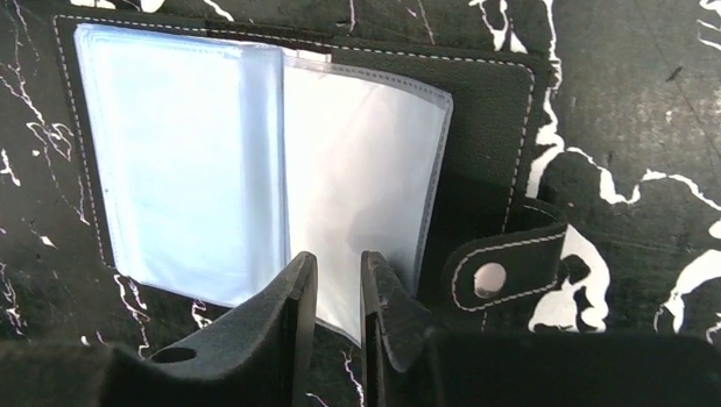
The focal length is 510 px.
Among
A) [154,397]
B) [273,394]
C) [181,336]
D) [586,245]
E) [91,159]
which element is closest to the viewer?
[154,397]

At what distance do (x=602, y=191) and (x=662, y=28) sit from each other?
0.044 meters

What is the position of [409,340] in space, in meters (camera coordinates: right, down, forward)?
(0.008, 0.022, 0.081)

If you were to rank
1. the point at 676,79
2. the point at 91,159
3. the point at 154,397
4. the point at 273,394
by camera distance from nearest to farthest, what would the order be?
the point at 154,397 < the point at 273,394 < the point at 676,79 < the point at 91,159

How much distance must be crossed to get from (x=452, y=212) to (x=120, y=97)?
11.4cm

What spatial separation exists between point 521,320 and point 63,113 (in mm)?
182

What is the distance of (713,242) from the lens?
138 mm

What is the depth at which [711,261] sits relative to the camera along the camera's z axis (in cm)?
14.0

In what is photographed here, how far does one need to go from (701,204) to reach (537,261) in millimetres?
48

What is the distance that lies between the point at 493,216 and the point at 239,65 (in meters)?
0.089

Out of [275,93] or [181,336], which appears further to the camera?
[181,336]

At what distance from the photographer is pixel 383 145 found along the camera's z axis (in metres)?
0.148

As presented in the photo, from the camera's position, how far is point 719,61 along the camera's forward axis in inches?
4.74

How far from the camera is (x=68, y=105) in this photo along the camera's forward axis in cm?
18.6

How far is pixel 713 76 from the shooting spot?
0.122m

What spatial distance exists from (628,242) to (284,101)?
0.357ft

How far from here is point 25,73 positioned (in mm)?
187

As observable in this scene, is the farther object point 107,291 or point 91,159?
point 107,291

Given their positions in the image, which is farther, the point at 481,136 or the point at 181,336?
the point at 181,336

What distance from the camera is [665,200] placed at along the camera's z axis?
0.137m

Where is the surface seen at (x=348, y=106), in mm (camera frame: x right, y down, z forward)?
(-3, -28, 147)

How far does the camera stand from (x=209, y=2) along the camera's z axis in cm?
15.4

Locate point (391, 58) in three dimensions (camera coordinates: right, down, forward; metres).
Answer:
(0.009, -0.041, 0.143)
